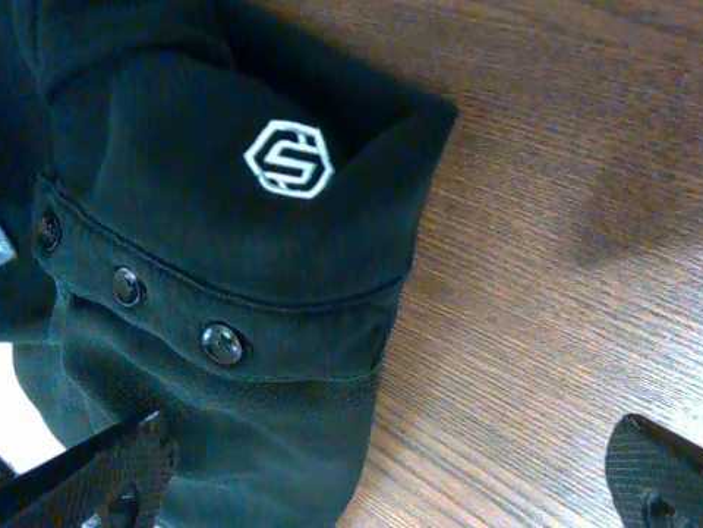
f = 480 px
Along the optical axis, what's the offset from pixel (163,93) to pixel (404,446)?
[A] 3.8 centimeters
[B] 5.9 centimeters
[C] 1.6 centimeters
[D] 2.5 centimeters
Answer: [A] 3.8 centimeters
At what distance from the camera does pixel (292,159) appear?
[A] 20.4 centimeters
[B] 8.2 centimeters
[C] 13.0 centimeters
Answer: [C] 13.0 centimeters
How far back from the lens is pixel (689,238)?
[A] 5.6 centimeters
[B] 10.4 centimeters
Answer: [B] 10.4 centimeters
depth of pixel (438,456)
[A] 32.9 centimeters
[B] 8.8 centimeters
[C] 17.0 centimeters
Answer: [C] 17.0 centimeters
